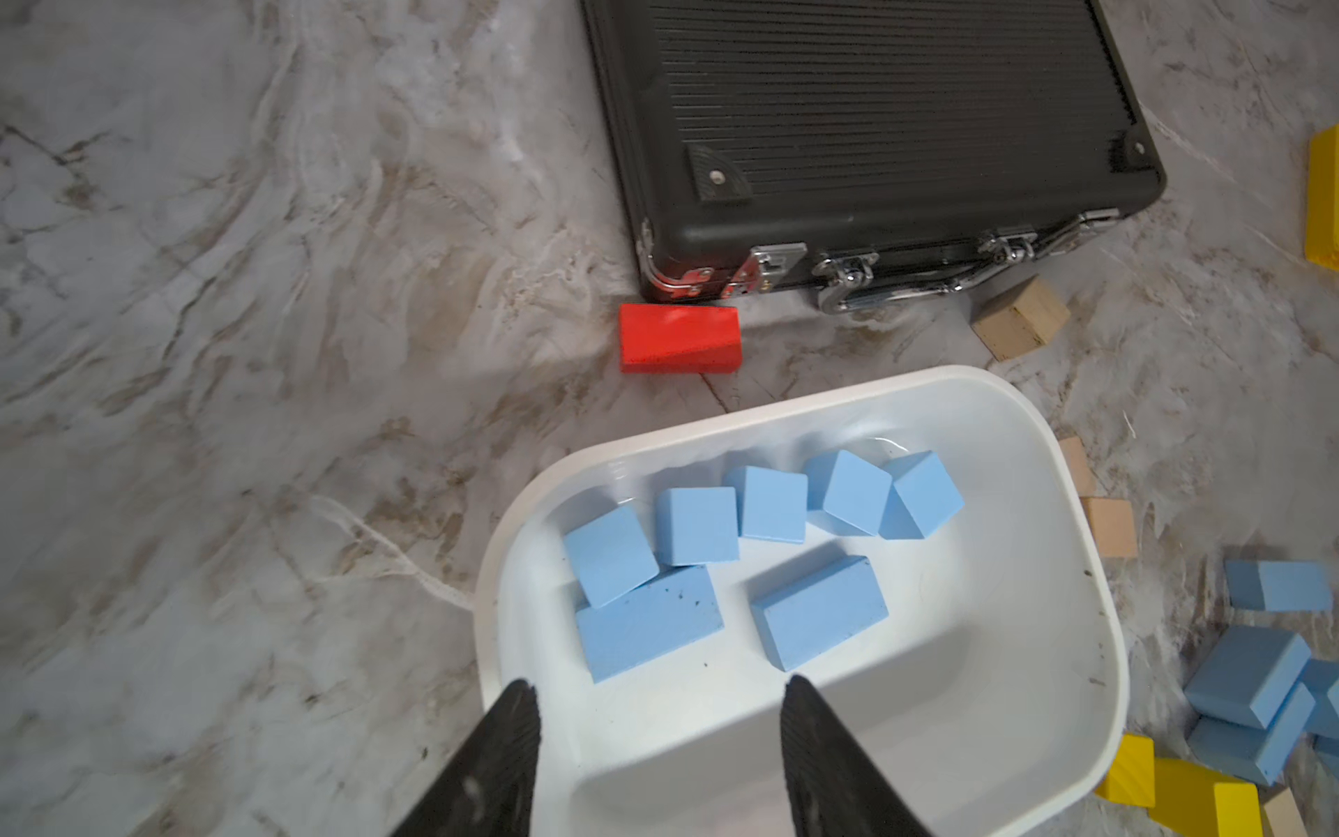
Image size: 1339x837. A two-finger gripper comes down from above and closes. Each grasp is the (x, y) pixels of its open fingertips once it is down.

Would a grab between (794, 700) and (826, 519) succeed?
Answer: No

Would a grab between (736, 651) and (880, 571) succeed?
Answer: Yes

